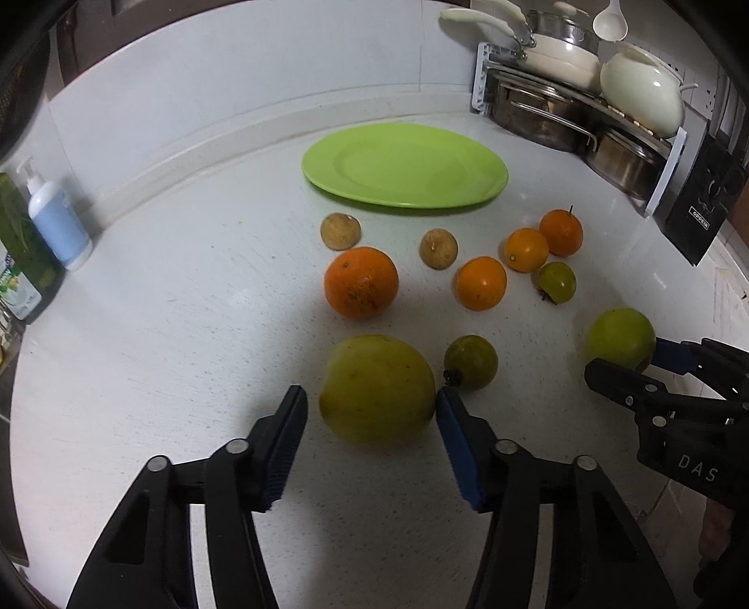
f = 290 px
How broad is the big yellow-green fruit at 378,392 (cm)? Answer in JSON.
Answer: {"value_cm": 4.4}
please estimate depth for the big yellow-green fruit at 378,392
[cm] Answer in JSON.
Answer: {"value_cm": 10.1}
If I'm looking through this camera, how far away is the green plate (cm)? Answer in JSON.
Answer: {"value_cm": 28.7}
